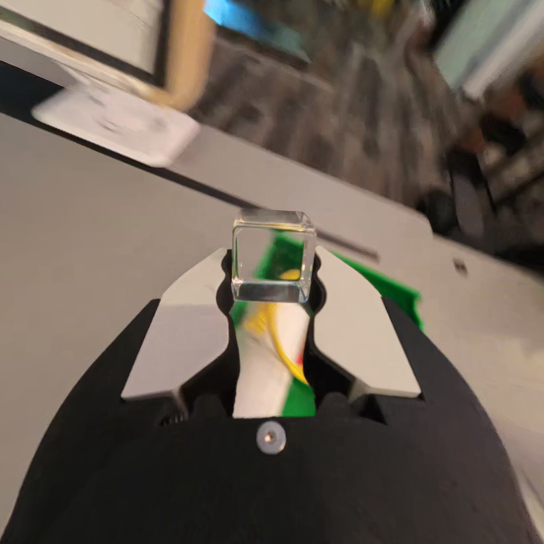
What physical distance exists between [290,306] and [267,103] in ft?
6.957

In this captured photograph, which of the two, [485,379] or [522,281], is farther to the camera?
[522,281]

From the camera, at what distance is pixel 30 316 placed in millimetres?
294

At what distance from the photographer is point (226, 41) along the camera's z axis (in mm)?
2214

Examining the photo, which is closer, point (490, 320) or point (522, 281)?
point (490, 320)

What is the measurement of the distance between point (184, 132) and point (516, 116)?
277.5cm

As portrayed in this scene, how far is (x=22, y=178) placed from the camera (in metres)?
0.366

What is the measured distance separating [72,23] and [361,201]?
0.514m

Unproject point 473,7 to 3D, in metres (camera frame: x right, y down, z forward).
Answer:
(2.458, -3.223, 2.895)

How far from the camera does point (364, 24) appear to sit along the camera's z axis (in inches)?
136.63

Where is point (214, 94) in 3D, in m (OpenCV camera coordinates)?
(-0.423, -1.311, 1.791)

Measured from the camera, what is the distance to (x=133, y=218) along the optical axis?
38.1 cm

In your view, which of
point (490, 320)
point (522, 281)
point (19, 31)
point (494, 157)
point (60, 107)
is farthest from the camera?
point (494, 157)

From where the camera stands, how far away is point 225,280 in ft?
0.335

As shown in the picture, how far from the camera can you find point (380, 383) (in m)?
0.065

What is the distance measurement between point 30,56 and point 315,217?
64.6cm

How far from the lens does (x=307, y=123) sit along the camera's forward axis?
1902mm
